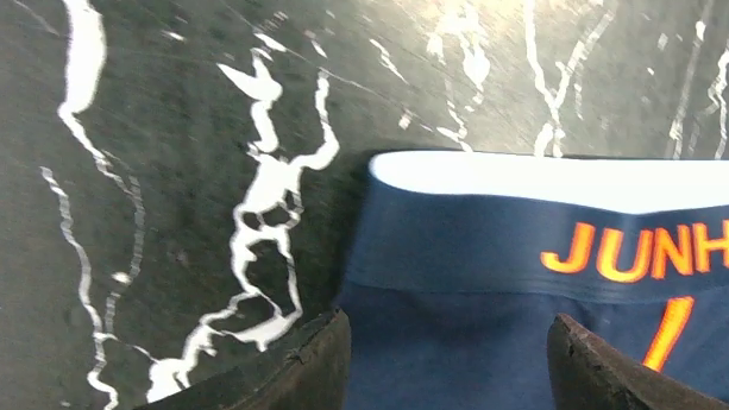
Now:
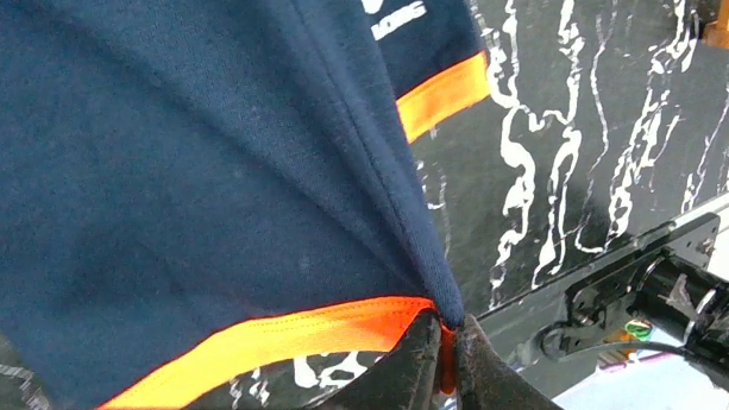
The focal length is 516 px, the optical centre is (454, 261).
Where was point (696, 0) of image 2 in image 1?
out of view
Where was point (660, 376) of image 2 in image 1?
out of view
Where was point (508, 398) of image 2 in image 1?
on the gripper
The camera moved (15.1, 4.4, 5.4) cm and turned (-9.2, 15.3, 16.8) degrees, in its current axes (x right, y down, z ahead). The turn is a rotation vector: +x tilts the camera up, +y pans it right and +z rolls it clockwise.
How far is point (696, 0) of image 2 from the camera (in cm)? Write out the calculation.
Same point in image 1: out of view, so can't triangulate
Depth by eye ≈ 33.5 cm
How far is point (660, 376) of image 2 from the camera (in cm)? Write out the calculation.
Same point in image 1: out of view, so can't triangulate
Depth by eye ≈ 59.2 cm
